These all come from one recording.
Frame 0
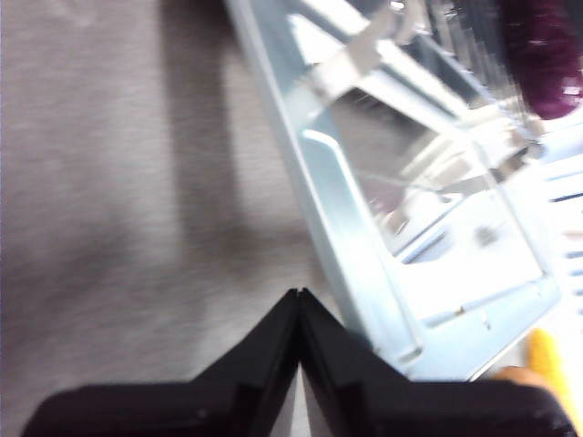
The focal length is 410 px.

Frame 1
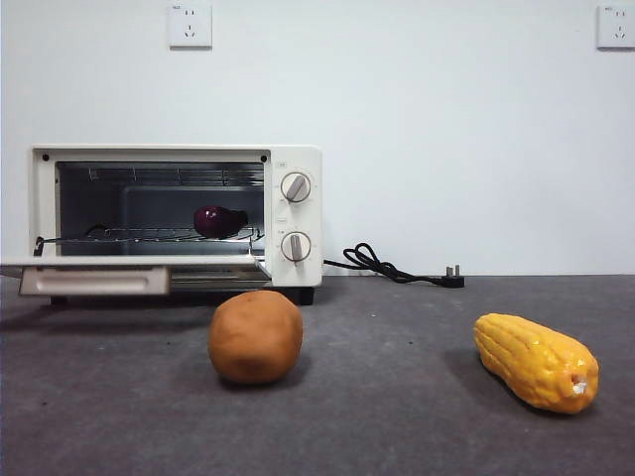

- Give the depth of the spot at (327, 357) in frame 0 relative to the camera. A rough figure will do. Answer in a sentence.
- The depth is 87mm.
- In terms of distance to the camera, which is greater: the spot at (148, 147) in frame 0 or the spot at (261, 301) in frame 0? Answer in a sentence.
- My answer is the spot at (261, 301) in frame 0.
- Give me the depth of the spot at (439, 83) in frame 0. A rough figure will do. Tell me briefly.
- Roughly 251mm from the viewpoint.
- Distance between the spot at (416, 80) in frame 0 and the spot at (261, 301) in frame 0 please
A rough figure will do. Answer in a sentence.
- They're about 153mm apart.
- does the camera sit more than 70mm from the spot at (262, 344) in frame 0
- yes
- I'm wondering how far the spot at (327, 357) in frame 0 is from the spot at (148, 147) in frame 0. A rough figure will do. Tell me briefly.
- Close to 115mm.
